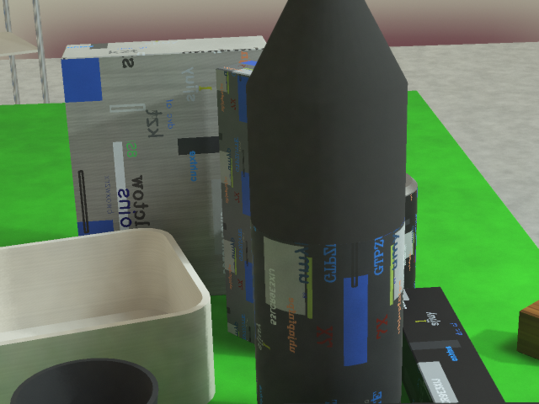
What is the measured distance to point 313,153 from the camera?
504 millimetres

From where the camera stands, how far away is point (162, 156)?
0.78 meters

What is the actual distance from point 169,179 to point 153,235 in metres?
0.05

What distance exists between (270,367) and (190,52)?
11.44 inches

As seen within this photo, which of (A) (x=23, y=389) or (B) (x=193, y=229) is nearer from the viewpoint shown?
(A) (x=23, y=389)

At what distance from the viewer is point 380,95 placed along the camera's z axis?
19.75 inches

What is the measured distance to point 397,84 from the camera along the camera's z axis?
0.51 meters

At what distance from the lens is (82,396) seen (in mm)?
564

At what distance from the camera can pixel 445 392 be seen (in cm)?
59.6

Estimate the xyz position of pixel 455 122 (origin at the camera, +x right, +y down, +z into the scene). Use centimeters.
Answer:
(68.5, -29.4, 361.8)

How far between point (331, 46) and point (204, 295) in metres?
0.23

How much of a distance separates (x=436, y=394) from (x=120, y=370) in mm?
190

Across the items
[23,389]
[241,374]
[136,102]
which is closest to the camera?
[23,389]

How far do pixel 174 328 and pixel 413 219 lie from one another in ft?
0.72

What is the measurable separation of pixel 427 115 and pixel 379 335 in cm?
84.5

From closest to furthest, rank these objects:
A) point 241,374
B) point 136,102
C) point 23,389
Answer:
point 23,389 → point 241,374 → point 136,102

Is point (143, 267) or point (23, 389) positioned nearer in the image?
point (23, 389)

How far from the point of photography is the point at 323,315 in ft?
1.75

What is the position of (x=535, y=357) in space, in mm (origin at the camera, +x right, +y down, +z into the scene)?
(192, 113, 710)

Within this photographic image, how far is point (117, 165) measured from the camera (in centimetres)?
77.8

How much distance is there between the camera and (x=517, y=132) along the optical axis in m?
3.47

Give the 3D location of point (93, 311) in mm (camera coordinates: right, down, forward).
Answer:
(-141, 88, 786)
